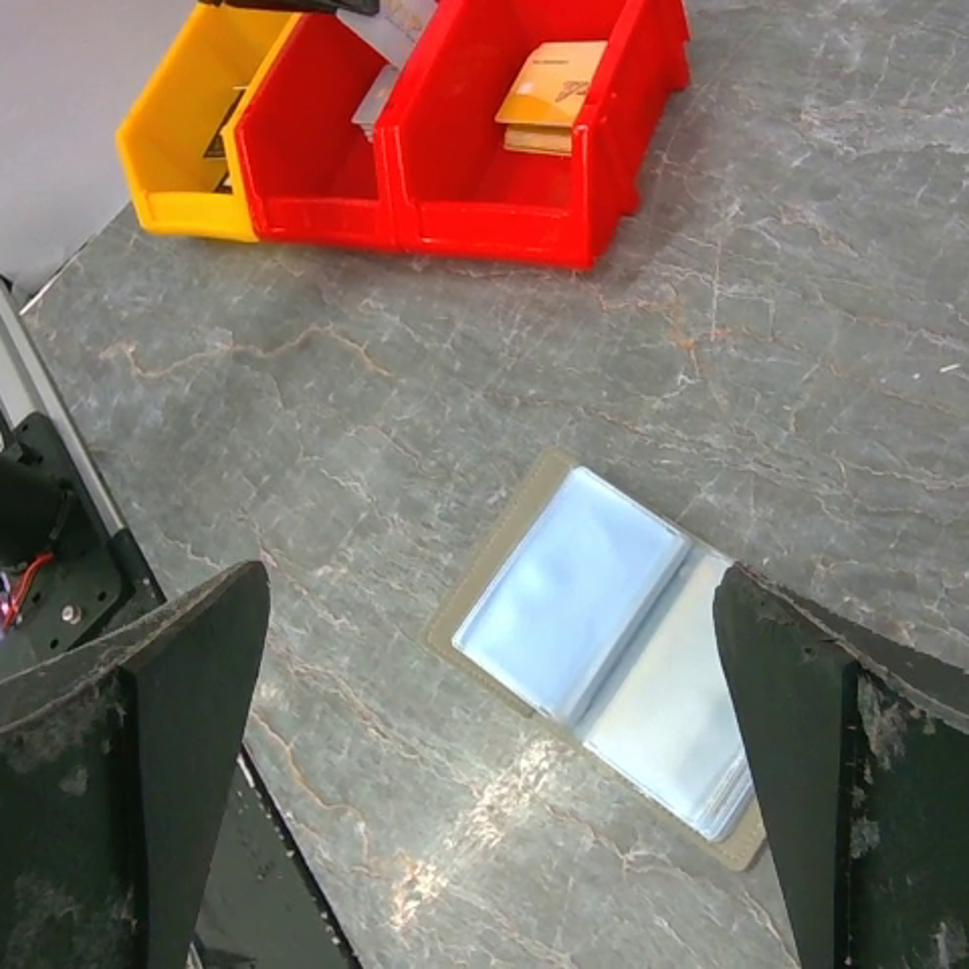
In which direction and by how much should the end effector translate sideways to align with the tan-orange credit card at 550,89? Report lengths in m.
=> Right: 0.037 metres.
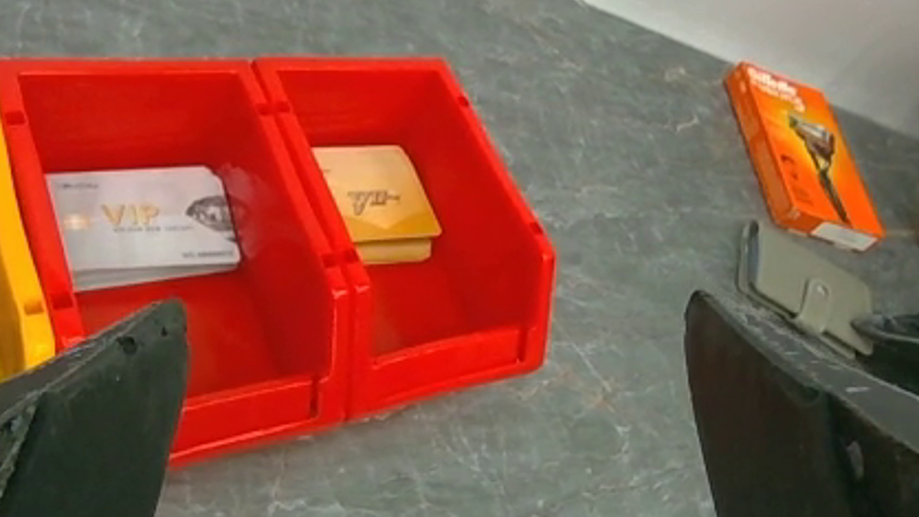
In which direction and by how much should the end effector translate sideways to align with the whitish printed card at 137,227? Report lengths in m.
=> Left: 0.146 metres.
